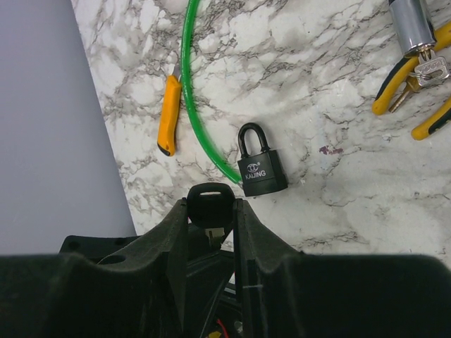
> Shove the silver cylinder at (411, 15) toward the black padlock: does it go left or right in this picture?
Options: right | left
left
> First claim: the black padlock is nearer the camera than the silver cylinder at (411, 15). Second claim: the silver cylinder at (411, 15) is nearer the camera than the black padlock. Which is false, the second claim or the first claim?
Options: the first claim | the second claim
the first claim
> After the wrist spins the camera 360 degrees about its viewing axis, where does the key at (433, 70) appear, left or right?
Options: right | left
right
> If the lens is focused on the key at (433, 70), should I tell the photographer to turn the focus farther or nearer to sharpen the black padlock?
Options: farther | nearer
farther
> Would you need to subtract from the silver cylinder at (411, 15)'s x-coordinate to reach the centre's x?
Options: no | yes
yes
